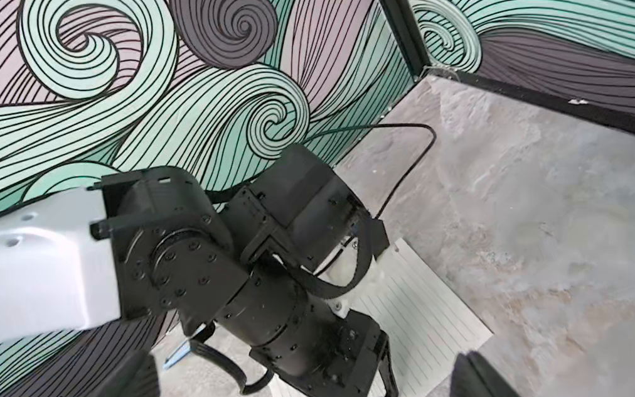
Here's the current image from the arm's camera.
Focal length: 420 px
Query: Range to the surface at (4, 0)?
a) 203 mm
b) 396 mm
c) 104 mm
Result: b
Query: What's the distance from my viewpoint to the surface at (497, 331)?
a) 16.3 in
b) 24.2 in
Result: a
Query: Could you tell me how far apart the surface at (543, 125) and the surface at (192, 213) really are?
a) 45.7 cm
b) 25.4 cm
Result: a
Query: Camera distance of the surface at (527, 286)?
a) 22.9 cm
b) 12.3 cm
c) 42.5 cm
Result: c
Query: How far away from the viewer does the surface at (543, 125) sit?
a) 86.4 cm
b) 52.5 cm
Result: b
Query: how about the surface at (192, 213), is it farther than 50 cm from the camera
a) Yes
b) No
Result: b
